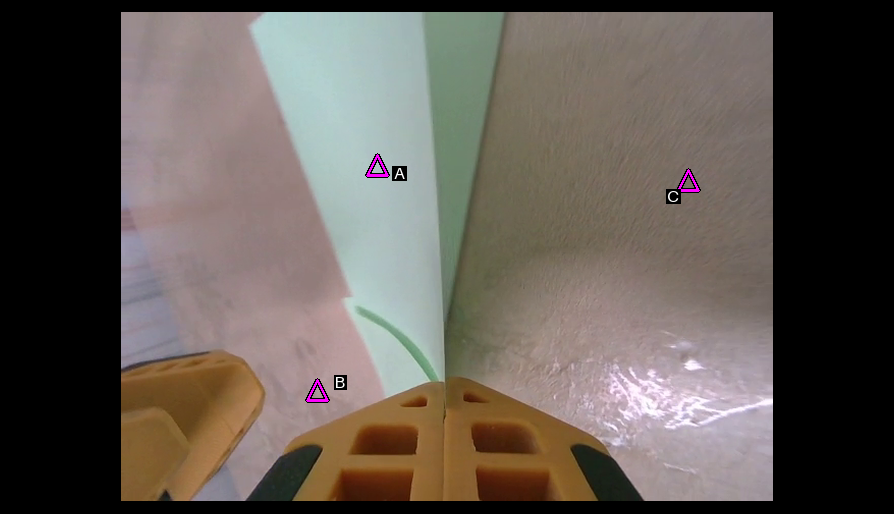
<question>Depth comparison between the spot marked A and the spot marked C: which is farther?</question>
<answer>the spot marked A</answer>
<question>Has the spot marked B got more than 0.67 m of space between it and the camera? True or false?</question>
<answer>false</answer>
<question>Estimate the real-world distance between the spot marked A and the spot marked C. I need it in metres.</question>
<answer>roughly 0.115 m</answer>
